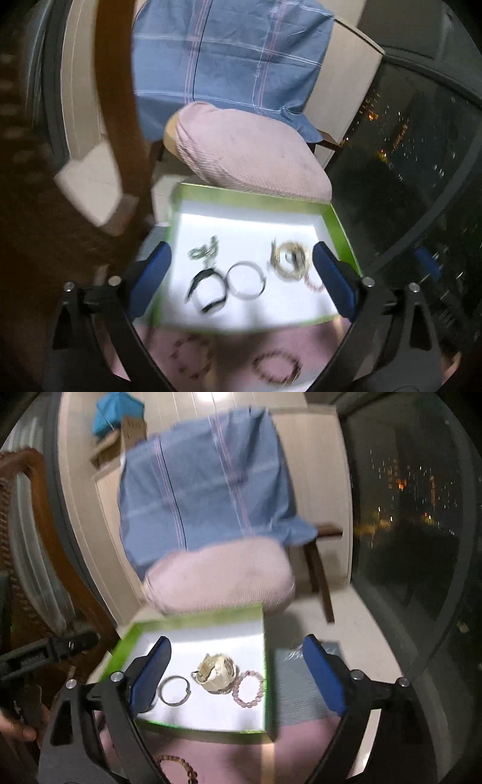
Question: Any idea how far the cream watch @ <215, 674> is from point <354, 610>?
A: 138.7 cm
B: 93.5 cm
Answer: B

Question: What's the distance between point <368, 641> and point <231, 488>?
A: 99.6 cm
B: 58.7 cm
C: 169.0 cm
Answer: A

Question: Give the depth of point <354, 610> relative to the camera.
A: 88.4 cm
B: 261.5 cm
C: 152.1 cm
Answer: A

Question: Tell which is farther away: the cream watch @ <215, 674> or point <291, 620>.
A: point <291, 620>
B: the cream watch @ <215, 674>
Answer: A

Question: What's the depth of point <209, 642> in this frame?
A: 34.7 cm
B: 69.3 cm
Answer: A

